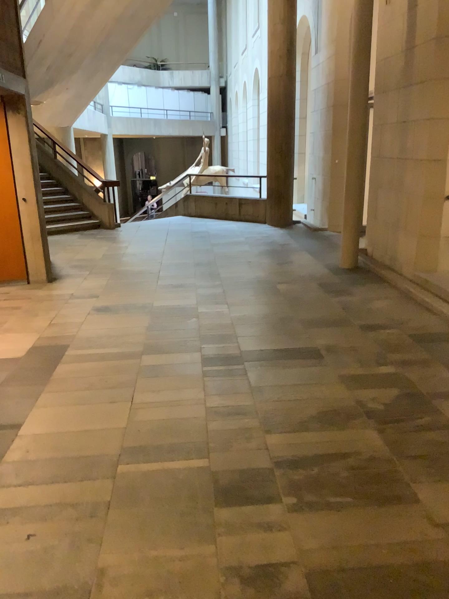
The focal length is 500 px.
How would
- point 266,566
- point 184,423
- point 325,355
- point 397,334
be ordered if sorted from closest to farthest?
point 266,566 → point 184,423 → point 325,355 → point 397,334

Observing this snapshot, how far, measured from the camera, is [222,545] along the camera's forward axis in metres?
1.93

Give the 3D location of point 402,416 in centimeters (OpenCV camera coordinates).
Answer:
(102, 70, 284)

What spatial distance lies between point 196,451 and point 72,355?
166cm

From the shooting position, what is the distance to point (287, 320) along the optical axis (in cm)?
445

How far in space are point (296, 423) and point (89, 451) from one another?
3.73ft

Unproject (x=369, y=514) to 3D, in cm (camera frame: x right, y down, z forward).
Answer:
(61, 93, 209)

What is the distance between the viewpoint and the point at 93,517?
2107 mm

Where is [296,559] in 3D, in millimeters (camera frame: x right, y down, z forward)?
(275, 995, 1861)

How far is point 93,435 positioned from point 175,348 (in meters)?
1.27

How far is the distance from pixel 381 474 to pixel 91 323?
2.96 m

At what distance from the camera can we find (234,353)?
3801 mm

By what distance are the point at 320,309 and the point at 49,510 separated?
10.3 ft

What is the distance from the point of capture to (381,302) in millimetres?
4840

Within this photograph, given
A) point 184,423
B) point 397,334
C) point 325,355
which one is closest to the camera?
point 184,423

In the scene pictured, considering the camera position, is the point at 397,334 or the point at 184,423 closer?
the point at 184,423

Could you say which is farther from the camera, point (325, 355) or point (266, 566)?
point (325, 355)

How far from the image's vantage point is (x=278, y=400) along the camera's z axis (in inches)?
121

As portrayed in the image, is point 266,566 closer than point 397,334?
Yes

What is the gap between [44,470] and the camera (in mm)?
2436

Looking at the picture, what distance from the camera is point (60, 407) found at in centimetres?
305

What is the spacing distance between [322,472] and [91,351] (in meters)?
2.19

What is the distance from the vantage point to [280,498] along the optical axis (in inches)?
86.3
